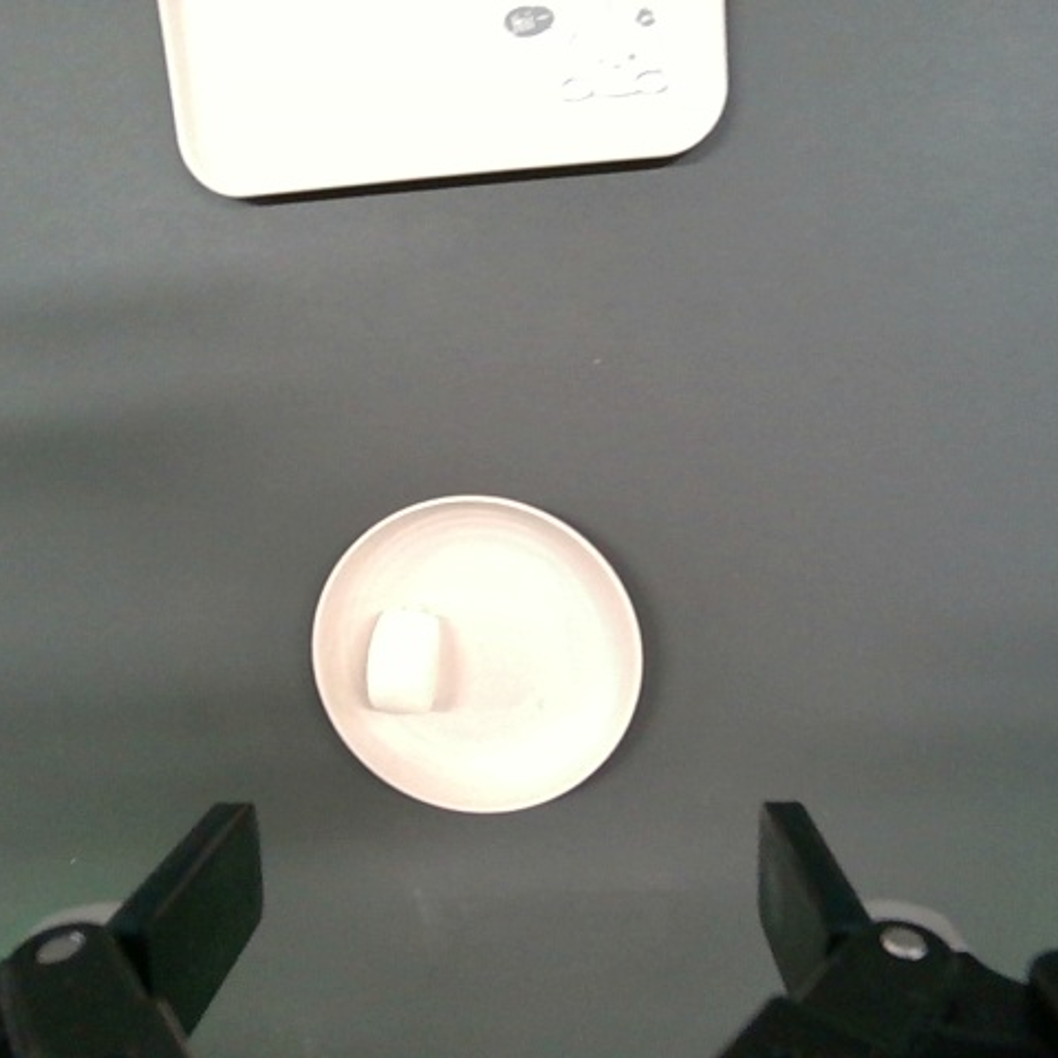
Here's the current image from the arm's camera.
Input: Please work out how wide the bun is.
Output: Something like 1.6 inches.
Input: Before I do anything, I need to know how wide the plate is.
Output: Roughly 7.8 inches.
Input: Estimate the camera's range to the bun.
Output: Depth: 19.4 inches.
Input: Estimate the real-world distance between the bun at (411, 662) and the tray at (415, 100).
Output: It comes to 12.5 inches.
